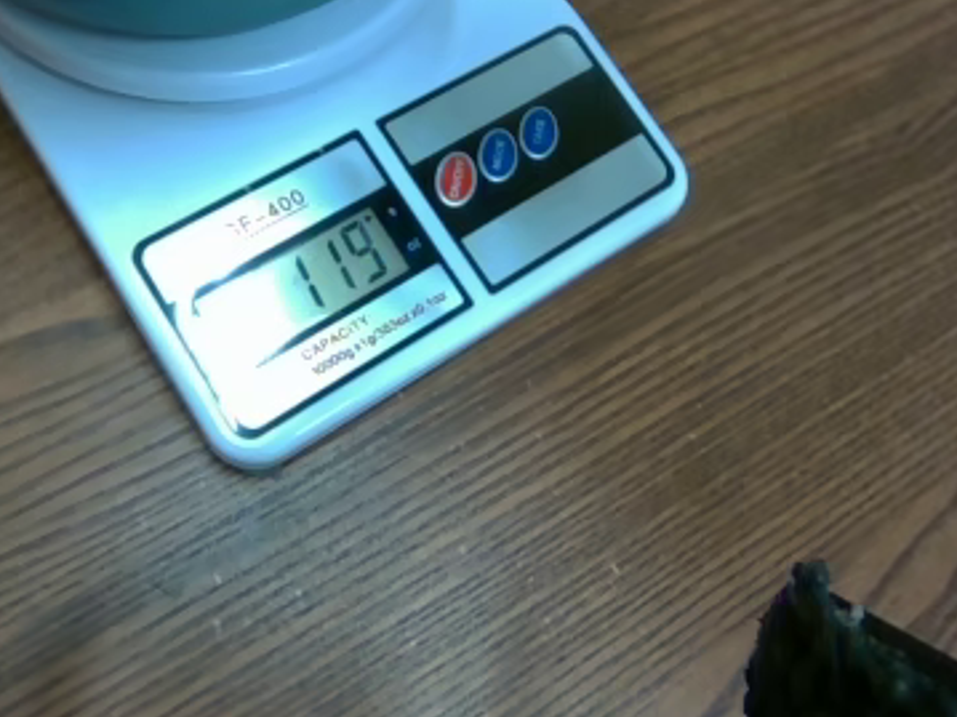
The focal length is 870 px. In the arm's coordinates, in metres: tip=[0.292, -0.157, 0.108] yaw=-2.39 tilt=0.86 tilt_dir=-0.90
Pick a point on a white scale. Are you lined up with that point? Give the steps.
White scale: at (305, 275)
Where the gripper would land if lowered vertically: (311, 655)
Offset right in the image ≈ -0.005 m
Offset up in the image ≈ 0.088 m
Image right, in the arm's axes = (cos(yaw), sin(yaw)) = (cos(-2.39), sin(-2.39)) = (-0.731, -0.683)
Image up, in the arm's axes = (-sin(yaw), cos(yaw)) = (0.683, -0.731)
Move = offset right · image right + offset up · image up = -0.005 · (-0.731, -0.683) + 0.088 · (0.683, -0.731) = (0.064, -0.061) m
New position = tip + move = (0.292, -0.157) + (0.064, -0.061) = (0.356, -0.218) m
Length of the move = √(0.064² + (-0.061)²) = 0.088 m
Lined up (within 0.02 m)? 0.088 ≥ 0.02, so no
